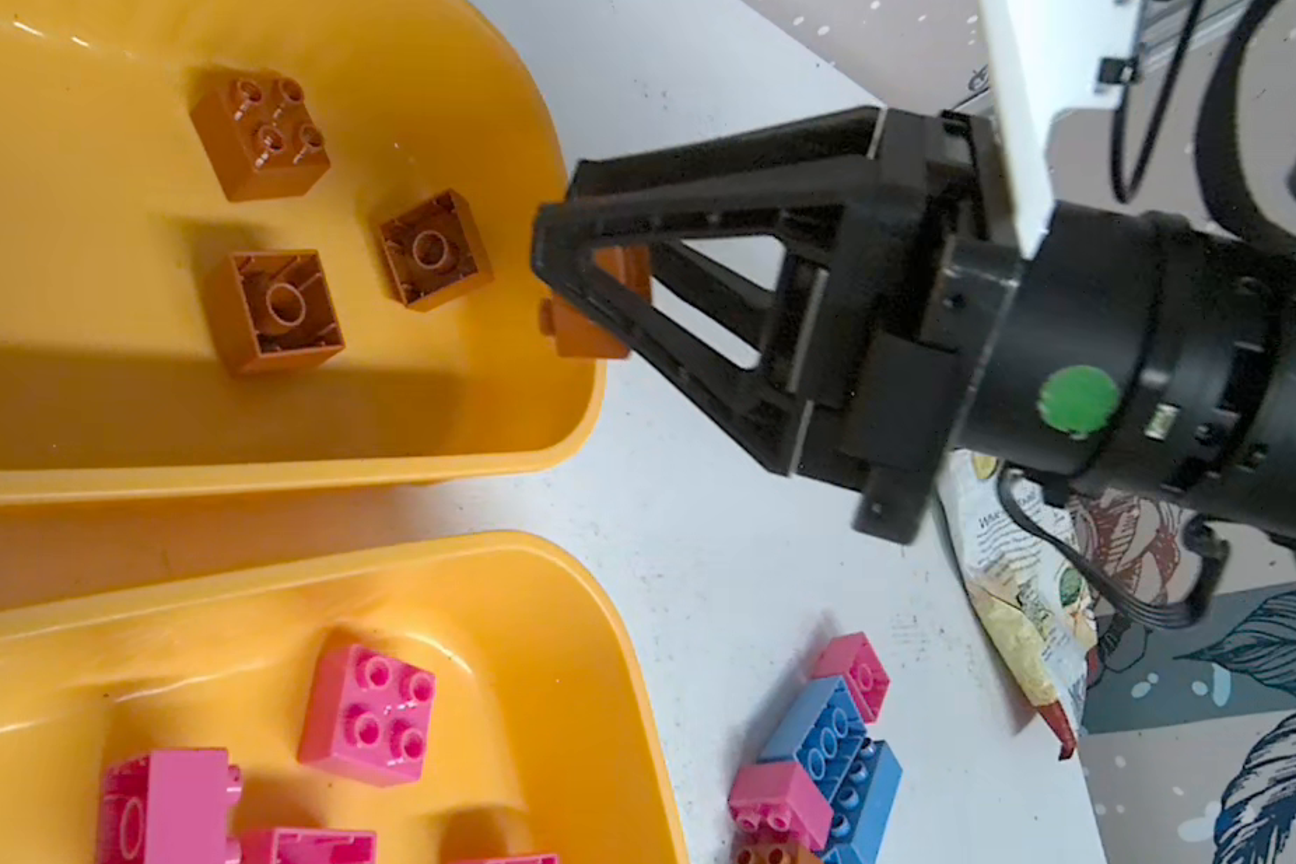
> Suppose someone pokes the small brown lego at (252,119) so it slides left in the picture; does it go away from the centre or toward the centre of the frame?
away from the centre
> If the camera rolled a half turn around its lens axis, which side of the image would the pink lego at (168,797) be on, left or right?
right
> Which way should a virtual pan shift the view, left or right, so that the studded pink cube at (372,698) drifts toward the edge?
right
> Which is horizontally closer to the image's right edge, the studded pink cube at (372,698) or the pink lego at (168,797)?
the studded pink cube
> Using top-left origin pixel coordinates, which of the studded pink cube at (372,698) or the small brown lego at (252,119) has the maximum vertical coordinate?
the studded pink cube
